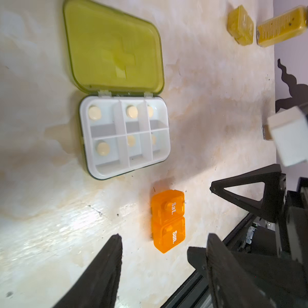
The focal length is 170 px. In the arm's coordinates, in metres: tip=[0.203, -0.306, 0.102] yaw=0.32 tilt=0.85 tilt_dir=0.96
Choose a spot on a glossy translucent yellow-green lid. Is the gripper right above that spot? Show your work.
Glossy translucent yellow-green lid: pixel (114, 48)
Spot straight below the gripper: (96, 207)
Error right in the image ≈ 0.016 m
Error up in the image ≈ 0.142 m
Image right, in the arm's axes = (cos(yaw), sin(yaw)) = (cos(0.32), sin(0.32)) = (0.949, 0.315)
Image up, in the arm's axes = (-sin(yaw), cos(yaw)) = (-0.315, 0.949)
Move = error right * image right + error up * image up = 0.016 * (0.949, 0.315) + 0.142 * (-0.315, 0.949) = (-0.030, 0.140) m
New position = tip + move = (0.203, -0.306) + (-0.030, 0.140) = (0.173, -0.166) m
Length of the move = sqrt((-0.030)^2 + 0.140^2) = 0.143 m
Lined up (within 0.02 m)? 0.143 >= 0.02, so no
